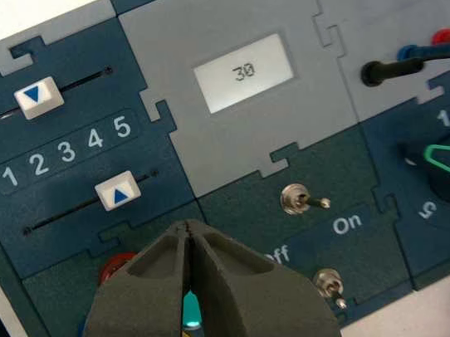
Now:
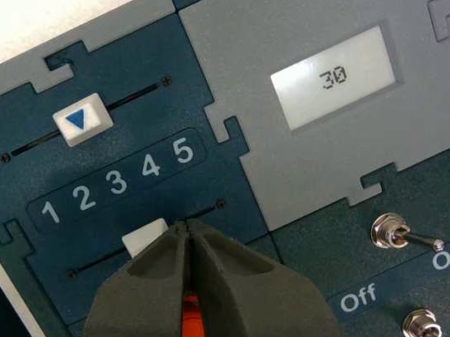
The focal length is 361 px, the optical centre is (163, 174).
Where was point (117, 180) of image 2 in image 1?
[67, 150]
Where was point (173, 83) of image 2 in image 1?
[114, 72]
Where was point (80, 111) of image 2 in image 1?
[35, 87]
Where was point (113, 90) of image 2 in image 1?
[64, 75]
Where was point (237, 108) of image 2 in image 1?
[166, 93]
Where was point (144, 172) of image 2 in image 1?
[90, 143]
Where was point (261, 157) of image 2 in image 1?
[187, 134]
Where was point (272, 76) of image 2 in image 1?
[195, 69]
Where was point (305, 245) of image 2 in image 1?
[226, 210]
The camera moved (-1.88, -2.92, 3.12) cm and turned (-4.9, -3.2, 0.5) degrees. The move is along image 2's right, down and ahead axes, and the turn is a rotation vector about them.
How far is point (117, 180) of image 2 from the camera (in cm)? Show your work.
Match in image 1: (67, 150)
Lens distortion: small
Corrected for the turn = (67, 150) rotated by (4.9, 3.2, -0.5) degrees = (87, 120)
Parallax in y = 120 - 180 = -60 px
Pixels from centre = 120 - 174 = -54 px
Depth = (focal length · move down - pixels from centre · move ahead) / parallax = (361 · (-2.92) - (-54) · 3.12) / (-60) = (-1054.12 - (-168.48)) / (-60) = -885.64 / (-60) = 14.8 cm
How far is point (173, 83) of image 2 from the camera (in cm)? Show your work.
Match in image 1: (114, 72)
Lens distortion: small
Corrected for the turn = (114, 72) rotated by (4.9, 3.2, -0.5) degrees = (132, 39)
Parallax in y = 39 - 83 = -44 px
Pixels from centre = 39 - 174 = -135 px
Depth = (focal length · move down - pixels from centre · move ahead) / parallax = (361 · (-2.92) - (-135) · 3.12) / (-44) = (-1054.12 - (-421.2)) / (-44) = -632.92 / (-44) = 14.4 cm
